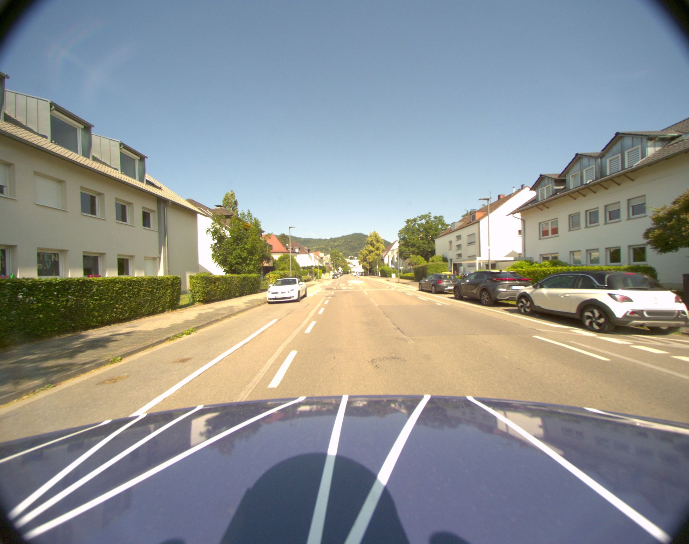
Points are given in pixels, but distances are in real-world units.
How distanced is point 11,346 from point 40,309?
881 mm

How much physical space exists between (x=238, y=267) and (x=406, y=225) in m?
50.2

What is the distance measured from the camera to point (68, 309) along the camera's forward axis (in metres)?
6.40

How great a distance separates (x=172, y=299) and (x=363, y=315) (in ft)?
26.5

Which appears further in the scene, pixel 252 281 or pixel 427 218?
pixel 427 218

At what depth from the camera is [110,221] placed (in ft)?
41.1

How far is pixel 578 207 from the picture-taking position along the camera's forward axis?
1735 cm

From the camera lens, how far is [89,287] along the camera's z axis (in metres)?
6.89

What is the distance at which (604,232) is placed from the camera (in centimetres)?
1569

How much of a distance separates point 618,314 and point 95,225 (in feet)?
64.2

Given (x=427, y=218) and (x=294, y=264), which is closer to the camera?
(x=294, y=264)

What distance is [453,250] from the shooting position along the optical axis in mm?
37994

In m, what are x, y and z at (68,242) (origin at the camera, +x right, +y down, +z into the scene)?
(-12.17, -1.40, 10.61)

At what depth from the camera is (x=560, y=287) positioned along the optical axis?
684 cm

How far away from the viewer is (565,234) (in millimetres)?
18479

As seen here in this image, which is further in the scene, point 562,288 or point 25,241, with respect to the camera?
point 25,241

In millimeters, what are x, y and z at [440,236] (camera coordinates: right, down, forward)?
(16789, -6806, 42752)

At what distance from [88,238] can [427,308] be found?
15.8 metres

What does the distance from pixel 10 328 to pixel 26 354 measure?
66cm

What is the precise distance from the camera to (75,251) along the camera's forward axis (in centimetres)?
1086

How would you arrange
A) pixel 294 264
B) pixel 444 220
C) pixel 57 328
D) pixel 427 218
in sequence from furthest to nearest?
pixel 427 218 > pixel 444 220 > pixel 294 264 > pixel 57 328

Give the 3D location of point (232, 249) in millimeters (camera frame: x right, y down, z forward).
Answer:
(-8321, -1881, 17724)

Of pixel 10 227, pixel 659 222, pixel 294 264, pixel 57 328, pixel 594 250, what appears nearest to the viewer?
pixel 57 328
